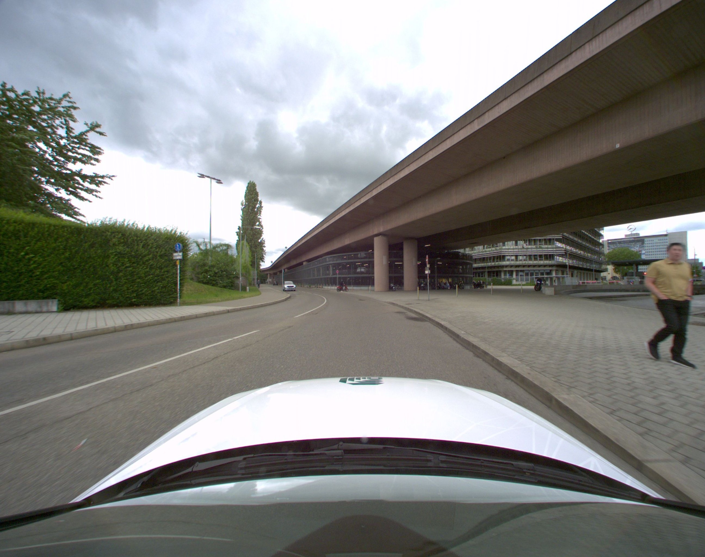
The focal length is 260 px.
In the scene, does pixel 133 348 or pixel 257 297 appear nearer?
pixel 133 348

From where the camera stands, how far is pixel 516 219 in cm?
3339

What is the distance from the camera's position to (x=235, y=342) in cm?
650

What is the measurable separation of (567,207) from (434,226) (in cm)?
1379

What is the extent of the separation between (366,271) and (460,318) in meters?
36.3

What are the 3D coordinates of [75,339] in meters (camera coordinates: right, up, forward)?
(-7.32, -1.60, 6.85)

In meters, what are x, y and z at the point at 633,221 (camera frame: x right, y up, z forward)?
(29.39, 5.84, 28.14)

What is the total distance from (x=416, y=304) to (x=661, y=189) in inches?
982

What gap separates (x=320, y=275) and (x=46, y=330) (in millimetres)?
49268

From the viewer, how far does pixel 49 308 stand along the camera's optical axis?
10.4m

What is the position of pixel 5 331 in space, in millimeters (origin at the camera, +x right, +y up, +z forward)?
(-9258, -1421, 6938)

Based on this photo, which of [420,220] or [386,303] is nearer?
[386,303]

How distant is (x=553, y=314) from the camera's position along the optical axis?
9.24m

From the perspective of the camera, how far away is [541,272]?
73.7 meters

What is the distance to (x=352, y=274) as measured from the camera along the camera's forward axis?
48087mm

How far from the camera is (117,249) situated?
1196 cm

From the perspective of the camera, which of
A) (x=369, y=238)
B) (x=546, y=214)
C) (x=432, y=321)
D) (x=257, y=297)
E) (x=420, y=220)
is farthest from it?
(x=369, y=238)

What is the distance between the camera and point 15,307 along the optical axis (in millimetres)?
9816

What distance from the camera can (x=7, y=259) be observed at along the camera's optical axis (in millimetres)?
9818

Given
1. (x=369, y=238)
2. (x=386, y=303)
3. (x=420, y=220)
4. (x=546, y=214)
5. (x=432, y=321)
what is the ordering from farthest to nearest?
(x=369, y=238), (x=546, y=214), (x=420, y=220), (x=386, y=303), (x=432, y=321)

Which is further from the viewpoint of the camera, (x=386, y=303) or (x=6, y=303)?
(x=386, y=303)

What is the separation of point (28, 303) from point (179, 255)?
5313 millimetres

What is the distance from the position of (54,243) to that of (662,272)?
18368 mm
